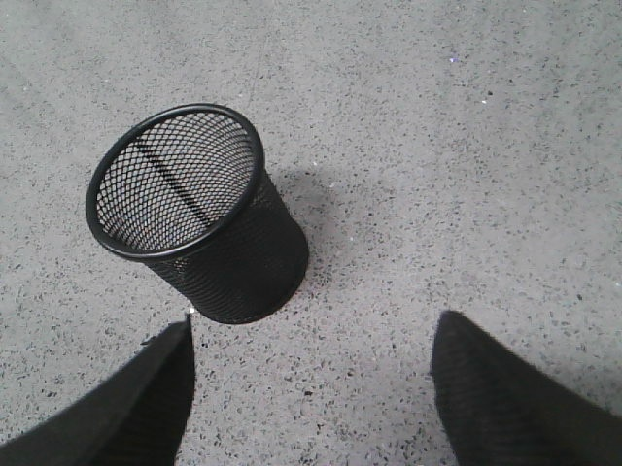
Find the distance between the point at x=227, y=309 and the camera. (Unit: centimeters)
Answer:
The camera is 26.3 centimeters from the point at x=227, y=309.
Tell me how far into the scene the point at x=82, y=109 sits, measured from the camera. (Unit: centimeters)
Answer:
Approximately 43.4 centimeters.
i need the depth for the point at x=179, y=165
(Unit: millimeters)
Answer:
The point at x=179, y=165 sits about 275 millimeters away.
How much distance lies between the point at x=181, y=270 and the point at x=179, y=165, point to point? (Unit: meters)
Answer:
~0.081 meters
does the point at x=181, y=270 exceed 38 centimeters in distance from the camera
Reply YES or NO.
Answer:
NO.
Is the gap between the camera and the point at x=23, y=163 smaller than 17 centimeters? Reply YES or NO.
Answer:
NO.
